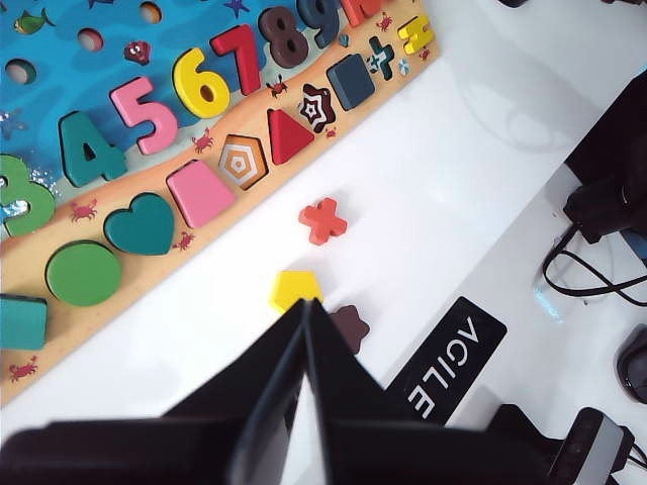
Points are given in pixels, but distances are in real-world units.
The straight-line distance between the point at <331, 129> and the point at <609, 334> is 42.3 centimetres.
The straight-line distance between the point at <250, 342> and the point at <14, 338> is 12.0 centimetres.
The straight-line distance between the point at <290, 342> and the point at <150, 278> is 19.3 centimetres.
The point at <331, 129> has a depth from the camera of 33.9 centimetres.
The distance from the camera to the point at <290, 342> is 9.3 centimetres.
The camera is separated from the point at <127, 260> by 25.4 centimetres.
